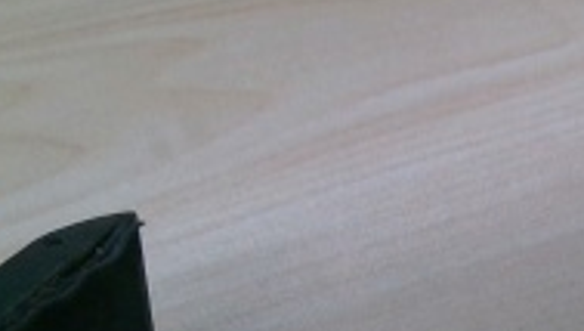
Estimate the camera's range to the surface at 122,184.
0.150 m

What depth does the camera see the surface at 412,214 at?
0.135 m

Relative to the camera, is the surface at 529,137 nearer than the surface at 267,41?
yep

The surface at 384,32 from the surface at 267,41, distance?
0.028 m

How far back from the lens is the surface at 372,180?
0.141 m

Measure the surface at 529,137 to the surface at 412,214, straight line.
0.032 m

Say how far the surface at 372,180 is from the surface at 88,199.
0.059 m

